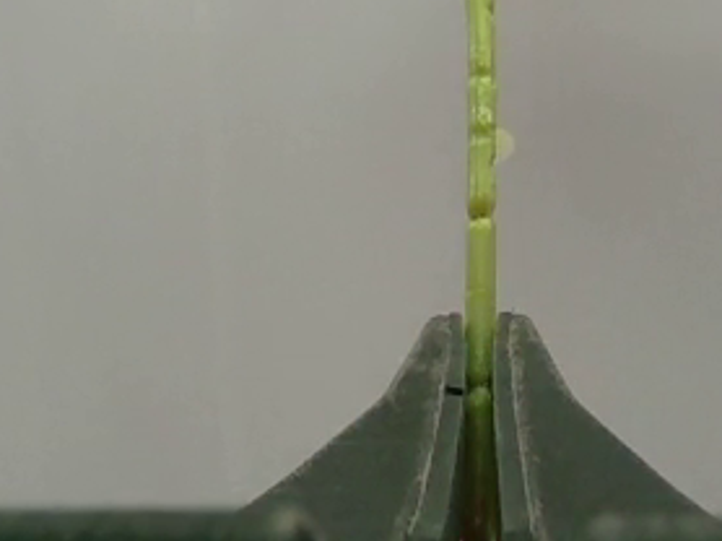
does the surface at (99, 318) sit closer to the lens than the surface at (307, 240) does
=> nope
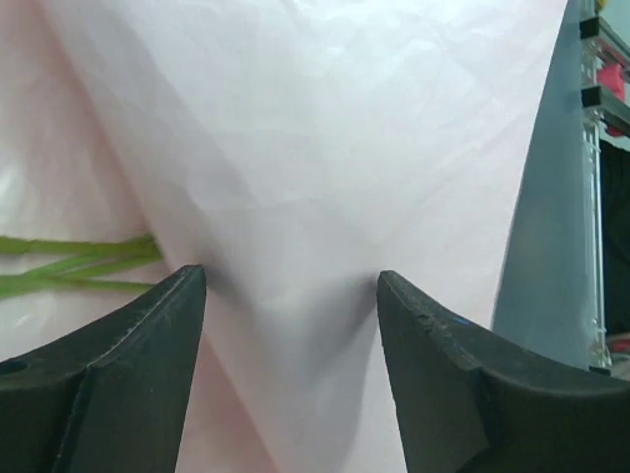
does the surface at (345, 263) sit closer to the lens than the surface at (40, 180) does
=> yep
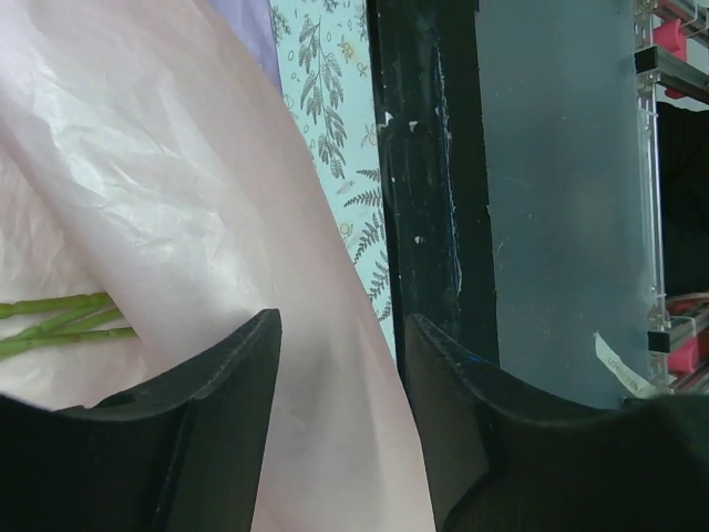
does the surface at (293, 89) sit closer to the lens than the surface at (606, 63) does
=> yep
